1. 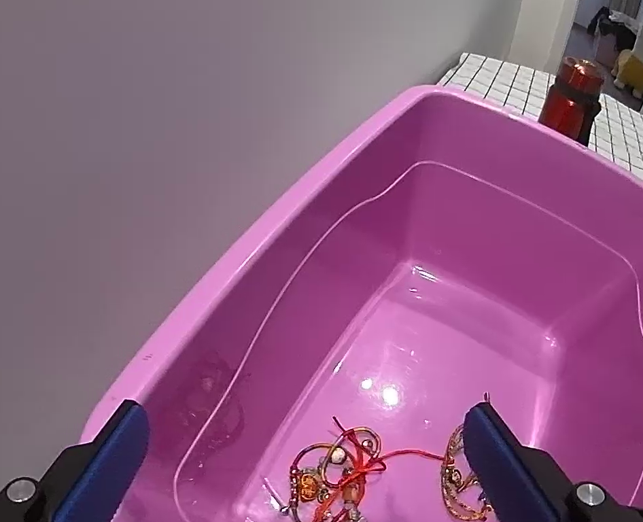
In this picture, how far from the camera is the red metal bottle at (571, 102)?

roughly 444 millimeters

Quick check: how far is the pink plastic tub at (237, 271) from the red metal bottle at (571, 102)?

roughly 498 millimeters

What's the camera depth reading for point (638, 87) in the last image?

roughly 2710 millimeters

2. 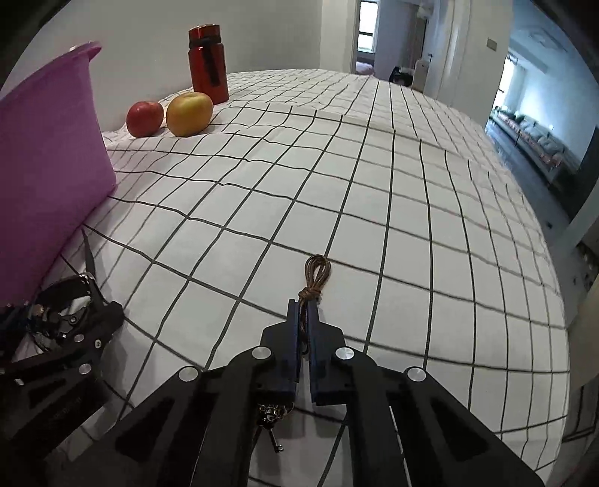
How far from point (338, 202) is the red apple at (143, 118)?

roughly 345 millimeters

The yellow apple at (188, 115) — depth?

roughly 240 millimeters

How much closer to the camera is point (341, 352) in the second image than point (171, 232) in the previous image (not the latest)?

224 millimeters

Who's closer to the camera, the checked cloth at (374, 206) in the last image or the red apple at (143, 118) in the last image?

the checked cloth

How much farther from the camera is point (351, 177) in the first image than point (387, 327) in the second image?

122 millimeters

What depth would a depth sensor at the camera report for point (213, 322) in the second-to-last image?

roughly 169 millimeters

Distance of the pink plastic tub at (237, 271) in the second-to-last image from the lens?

roughly 177 millimeters

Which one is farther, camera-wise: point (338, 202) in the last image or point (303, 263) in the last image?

point (338, 202) in the last image

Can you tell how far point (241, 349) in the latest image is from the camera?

roughly 114 millimeters

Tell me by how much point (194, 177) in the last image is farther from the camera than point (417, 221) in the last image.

roughly 30 millimeters

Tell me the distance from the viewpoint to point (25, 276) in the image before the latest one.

roughly 196 millimeters

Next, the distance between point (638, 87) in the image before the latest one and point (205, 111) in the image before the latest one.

roughly 4113 millimeters

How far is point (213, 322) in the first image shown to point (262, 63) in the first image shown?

roughly 229 millimeters

